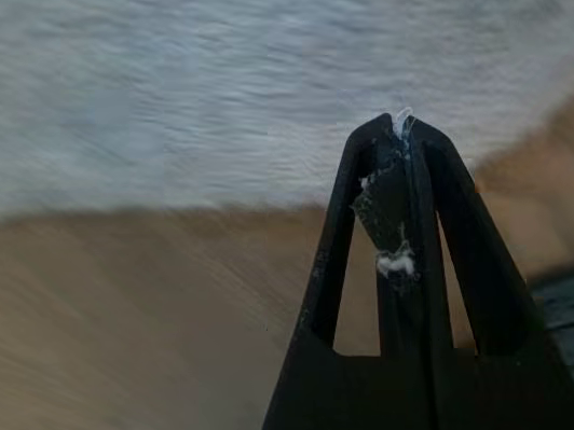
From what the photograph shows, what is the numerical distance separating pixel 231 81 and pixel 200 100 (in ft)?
0.05

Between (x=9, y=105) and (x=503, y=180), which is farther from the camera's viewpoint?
(x=503, y=180)

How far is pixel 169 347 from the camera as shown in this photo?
1.573 feet

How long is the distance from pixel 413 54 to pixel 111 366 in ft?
1.07

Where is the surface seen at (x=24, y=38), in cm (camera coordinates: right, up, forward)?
(-8.8, 6.0, 24.2)

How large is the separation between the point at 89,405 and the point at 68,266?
0.650 ft

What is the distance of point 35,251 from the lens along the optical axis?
1.199 ft

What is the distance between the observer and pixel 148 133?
28.5 cm

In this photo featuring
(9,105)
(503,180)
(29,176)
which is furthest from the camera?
(503,180)

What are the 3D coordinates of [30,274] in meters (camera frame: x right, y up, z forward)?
(-0.134, -0.031, 0.382)

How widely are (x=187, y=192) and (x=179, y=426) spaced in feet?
1.11

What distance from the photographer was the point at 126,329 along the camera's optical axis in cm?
44.8

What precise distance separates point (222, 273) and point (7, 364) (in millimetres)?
165

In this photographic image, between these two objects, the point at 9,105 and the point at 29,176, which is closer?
the point at 9,105

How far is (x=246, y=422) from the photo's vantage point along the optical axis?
0.62m

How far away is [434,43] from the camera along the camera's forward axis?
256mm

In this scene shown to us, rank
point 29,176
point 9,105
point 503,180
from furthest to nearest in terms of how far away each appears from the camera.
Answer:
point 503,180, point 29,176, point 9,105

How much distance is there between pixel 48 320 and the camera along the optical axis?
1.396 ft

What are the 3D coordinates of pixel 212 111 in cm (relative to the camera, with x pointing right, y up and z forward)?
(-2.9, 4.1, 28.1)

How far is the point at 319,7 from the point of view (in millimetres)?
243

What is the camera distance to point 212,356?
499 mm

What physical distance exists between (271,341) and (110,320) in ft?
0.37
